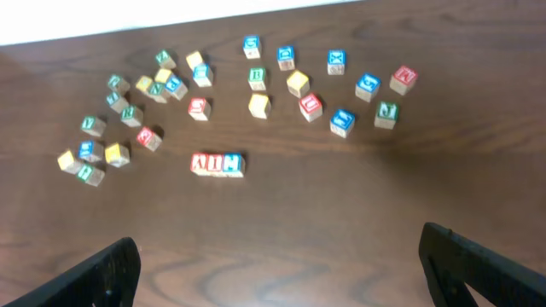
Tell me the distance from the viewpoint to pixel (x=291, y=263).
0.419 m.

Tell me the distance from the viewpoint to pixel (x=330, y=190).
0.447 m.

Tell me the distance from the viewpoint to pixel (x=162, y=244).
0.473 m.

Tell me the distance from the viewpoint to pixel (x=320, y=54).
0.552 m.

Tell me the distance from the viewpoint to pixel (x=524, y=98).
0.438 m.

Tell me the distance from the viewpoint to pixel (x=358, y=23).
0.560 m.

